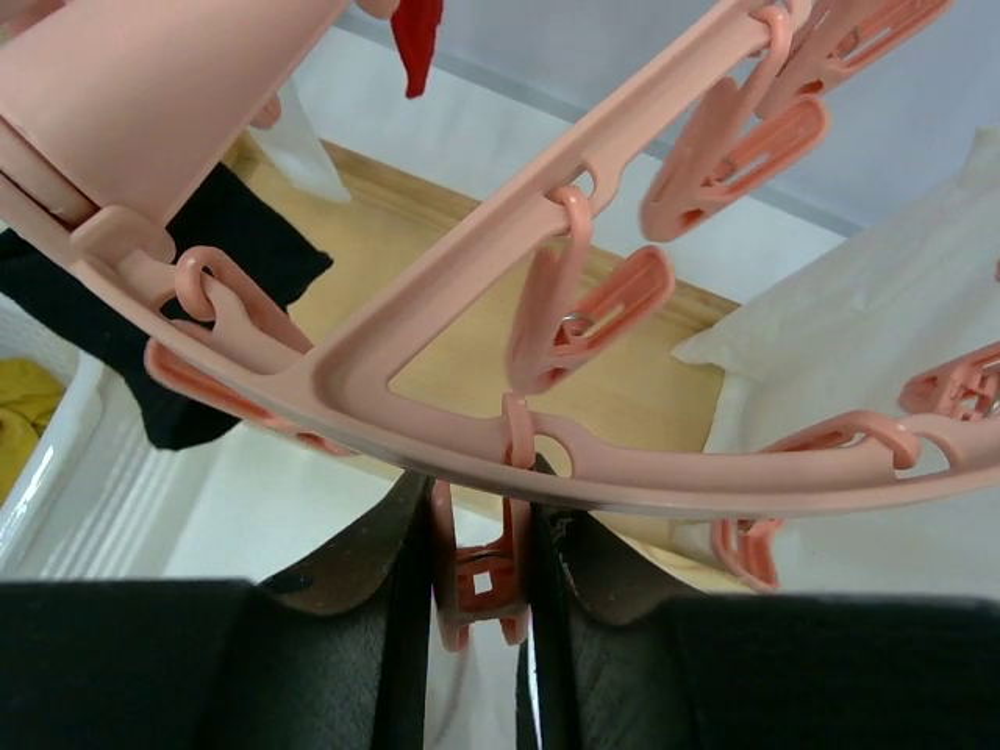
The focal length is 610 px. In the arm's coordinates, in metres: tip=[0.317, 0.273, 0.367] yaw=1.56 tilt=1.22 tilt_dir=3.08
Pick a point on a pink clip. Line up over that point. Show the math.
Pink clip: at (502, 558)
Where the gripper would land: (484, 463)
Offset right in the picture ≈ 0.001 m
Offset up in the picture ≈ -0.024 m
Picture right, in the arm's axes = (cos(yaw), sin(yaw)) = (cos(1.56), sin(1.56)) = (0.011, 1.000)
Picture up, in the arm's axes = (-sin(yaw), cos(yaw)) = (-1.000, 0.011)
Move = offset right × picture right + offset up × picture up = 0.001 × (0.011, 1.000) + (-0.024) × (-1.000, 0.011) = (0.024, 0.001) m
Goal = tip + move = (0.317, 0.273) + (0.024, 0.001) = (0.341, 0.274) m
Length of the move = √(0.024² + 0.001²) = 0.024 m
Lined up before the move (within 0.02 m)? 0.024 ≥ 0.02, so no
